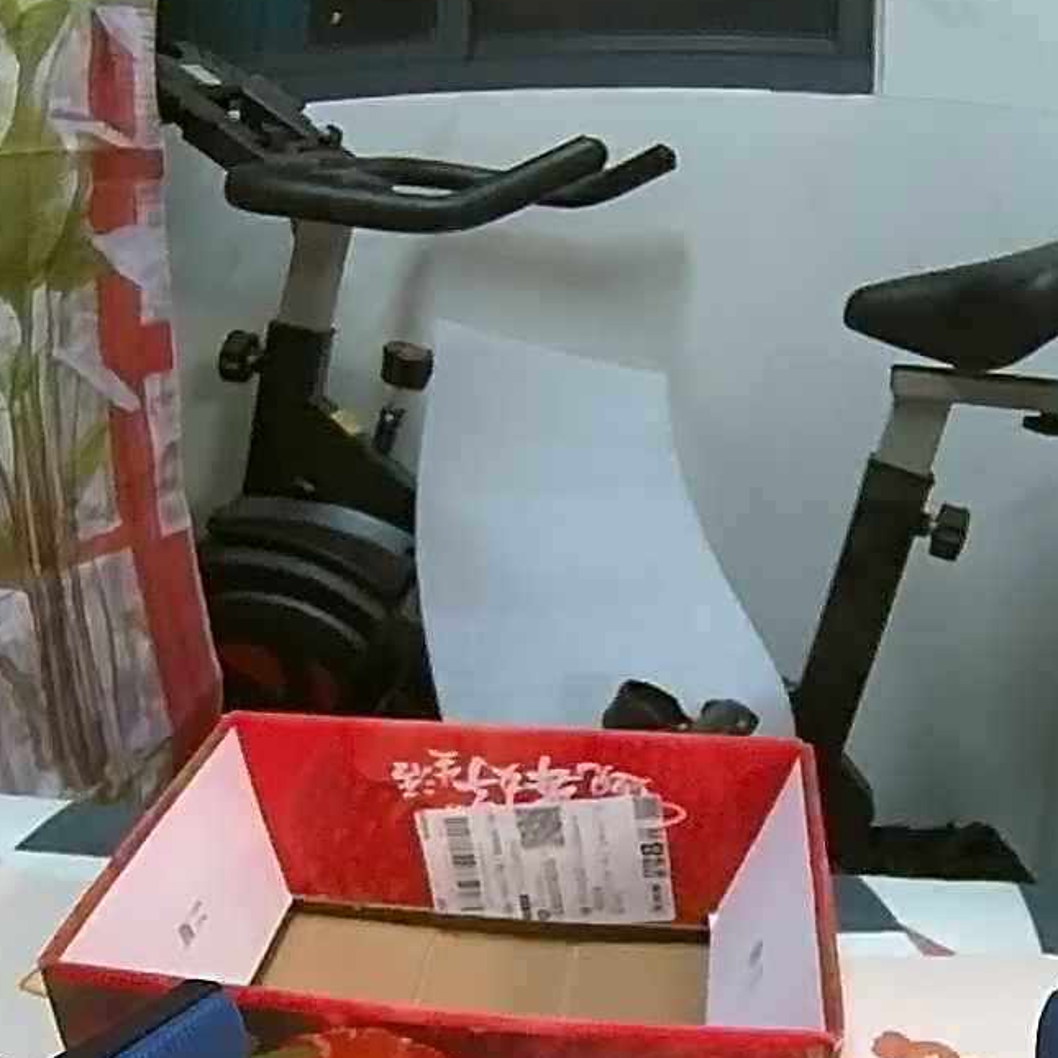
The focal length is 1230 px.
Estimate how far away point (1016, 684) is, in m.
1.452
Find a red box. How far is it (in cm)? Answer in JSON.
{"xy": [555, 1055], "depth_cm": 42.4}
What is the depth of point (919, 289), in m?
1.002
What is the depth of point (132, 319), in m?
0.955
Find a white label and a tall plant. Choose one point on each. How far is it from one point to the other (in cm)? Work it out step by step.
White label: pixel (547, 861), depth ≈ 65.2 cm
Tall plant: pixel (0, 202), depth ≈ 75.7 cm
Difference across the image ≈ 61.4 cm
Depth difference = 75.7 - 65.2 = 10.5 cm
Straight-line distance = √(difference across the image² + depth difference²) = √(61.4² + 10.5²) = 62.3 cm
